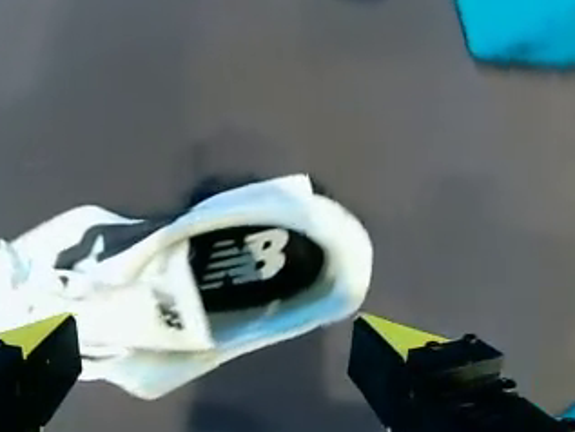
In this picture, how far from the camera is the spot at column 198, row 133? Answer in a sentence.
The spot at column 198, row 133 appears at a camera distance of 10.3 inches.
Which one's nearer, the spot at column 165, row 113 or the spot at column 519, row 193? Answer in a sentence.
Looking at the spot at column 165, row 113 and the spot at column 519, row 193, what sits nearer the lens is the spot at column 165, row 113.
Depth reading at the shoe at column 191, row 282? Answer in a sentence.
The shoe at column 191, row 282 appears at a camera distance of 6.7 inches.
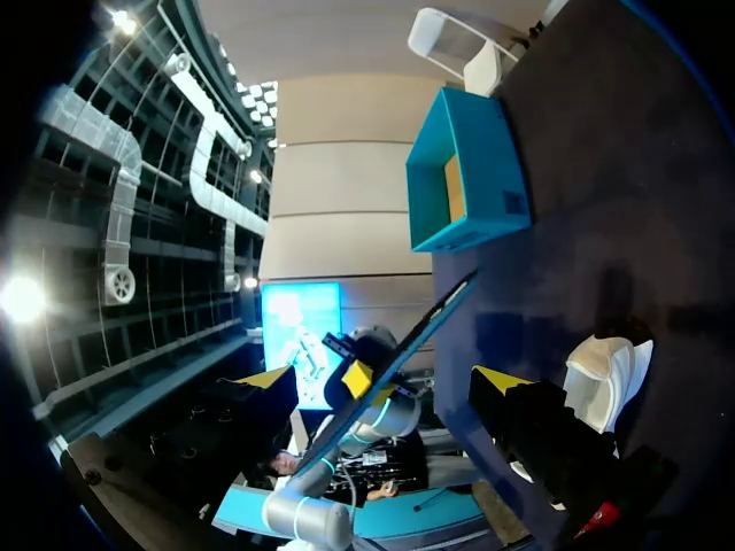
In this picture, how far from the camera is the shoebox at column 466, row 173? Answer in a sentence.
The shoebox at column 466, row 173 appears at a camera distance of 13.8 inches.
Which one's nearer, the spot at column 337, row 396 or the spot at column 263, row 132? Answer in a sentence.
Looking at the spot at column 337, row 396 and the spot at column 263, row 132, what sits nearer the lens is the spot at column 337, row 396.
Depth reading at the spot at column 364, row 319? Answer in a sentence.
The spot at column 364, row 319 appears at a camera distance of 76.8 inches.
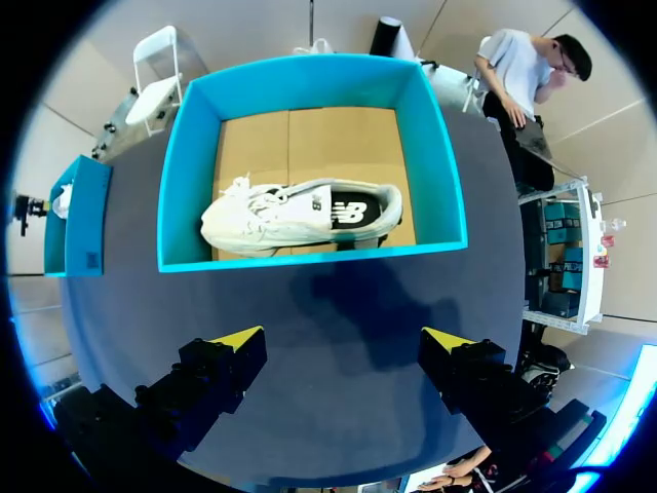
In this picture, how far from the camera is the spot at column 456, row 185? Answer in a sentence.
The spot at column 456, row 185 appears at a camera distance of 8.9 inches.
Which one's nearer, the spot at column 255, row 114 or the spot at column 269, row 260? Answer in a sentence.
Looking at the spot at column 255, row 114 and the spot at column 269, row 260, what sits nearer the lens is the spot at column 269, row 260.
Depth reading at the spot at column 431, row 113? Answer in a sentence.
The spot at column 431, row 113 appears at a camera distance of 9.5 inches.
